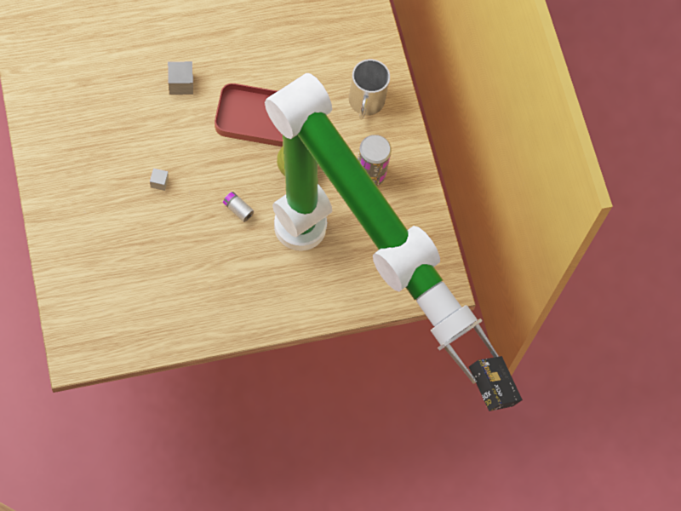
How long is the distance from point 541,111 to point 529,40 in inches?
5.55

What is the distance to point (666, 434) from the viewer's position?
3553 millimetres

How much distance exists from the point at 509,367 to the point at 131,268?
0.997 m

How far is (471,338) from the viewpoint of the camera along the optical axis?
11.850 ft

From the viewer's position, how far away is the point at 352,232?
304.2 cm

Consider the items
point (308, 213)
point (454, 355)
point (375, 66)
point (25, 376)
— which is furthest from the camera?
point (25, 376)

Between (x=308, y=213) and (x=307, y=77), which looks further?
(x=308, y=213)

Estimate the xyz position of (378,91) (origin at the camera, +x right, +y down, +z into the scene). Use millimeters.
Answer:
(80, -345, 3057)

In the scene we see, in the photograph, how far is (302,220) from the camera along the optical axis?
9.538 feet

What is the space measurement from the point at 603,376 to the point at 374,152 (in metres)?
0.990

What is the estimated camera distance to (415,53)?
3.822 metres

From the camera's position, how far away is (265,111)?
3132 mm

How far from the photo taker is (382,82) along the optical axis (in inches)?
123.52

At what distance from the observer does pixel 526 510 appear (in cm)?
345.6

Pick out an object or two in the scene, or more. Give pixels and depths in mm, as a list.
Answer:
- mug (369,87): 3172 mm
- cube (180,77): 3093 mm

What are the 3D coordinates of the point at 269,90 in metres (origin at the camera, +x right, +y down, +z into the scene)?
(-0.153, -0.355, 3.128)

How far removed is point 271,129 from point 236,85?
0.125m
